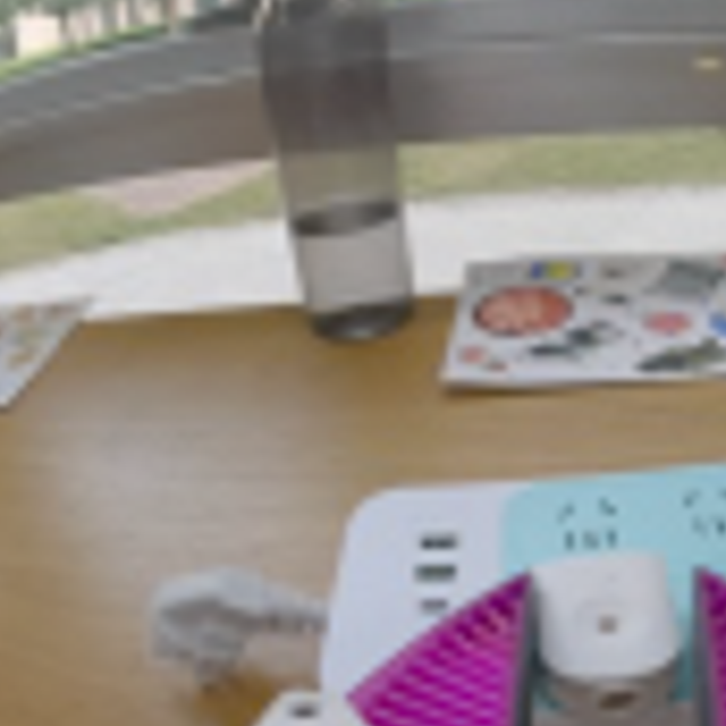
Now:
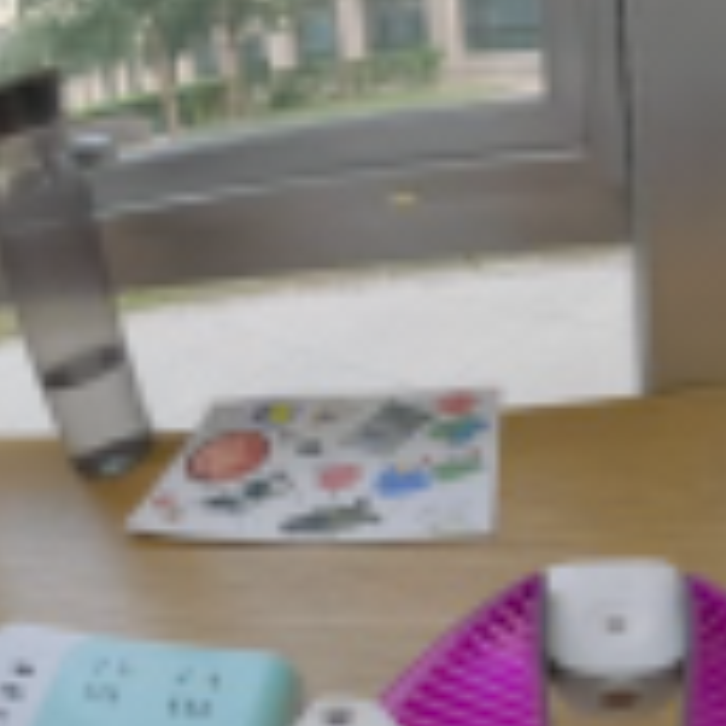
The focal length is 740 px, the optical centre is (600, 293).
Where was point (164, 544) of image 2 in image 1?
[498, 394]
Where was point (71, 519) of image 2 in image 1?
[331, 387]
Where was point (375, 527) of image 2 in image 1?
out of view
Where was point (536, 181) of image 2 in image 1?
out of view
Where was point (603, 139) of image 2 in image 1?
out of view
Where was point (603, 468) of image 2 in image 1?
out of view
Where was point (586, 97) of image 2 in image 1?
out of view
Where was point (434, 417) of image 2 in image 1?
out of view
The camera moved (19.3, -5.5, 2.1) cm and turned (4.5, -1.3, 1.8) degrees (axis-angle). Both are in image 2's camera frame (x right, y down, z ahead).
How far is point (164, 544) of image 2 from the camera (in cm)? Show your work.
In image 1: (498, 394)
Lens distortion: too large to triangulate
Depth by eye ≈ 32.7 cm
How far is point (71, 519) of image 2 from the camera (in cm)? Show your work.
In image 1: (331, 387)
Lens distortion: too large to triangulate
Depth by eye ≈ 33.9 cm
